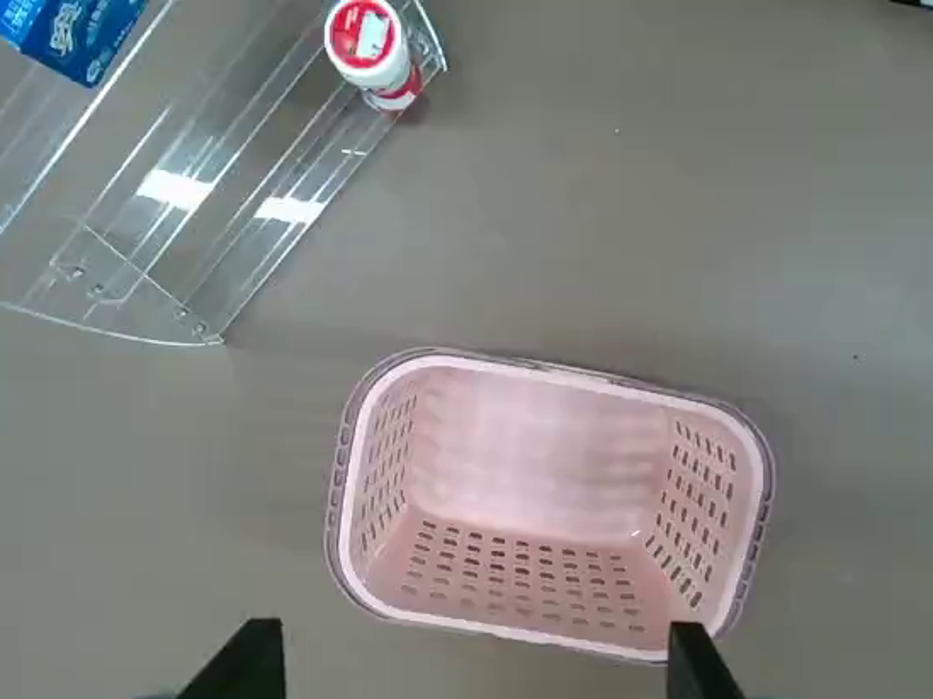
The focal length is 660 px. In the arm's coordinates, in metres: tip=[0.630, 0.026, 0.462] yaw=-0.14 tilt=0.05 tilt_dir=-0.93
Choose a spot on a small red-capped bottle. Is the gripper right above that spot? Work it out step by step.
Small red-capped bottle: pixel (366, 39)
Going straight down, the gripper lands at: (495, 391)
Error right in the picture ~ -0.086 m
Error up in the picture ~ 0.257 m
Picture right, in the arm's axes = (cos(yaw), sin(yaw)) = (cos(-0.14), sin(-0.14)) = (0.990, -0.140)
Picture up, in the arm's axes = (-sin(yaw), cos(yaw)) = (0.140, 0.990)
Move = error right * picture right + error up * picture up = -0.086 * (0.990, -0.140) + 0.257 * (0.140, 0.990) = (-0.049, 0.266) m
Goal = tip + move = (0.630, 0.026) + (-0.049, 0.266) = (0.581, 0.292) m
Distance to move = sqrt((-0.049)**2 + 0.266**2) = 0.270 m
Lined up (within 0.02 m)? 0.270 >= 0.02, so no
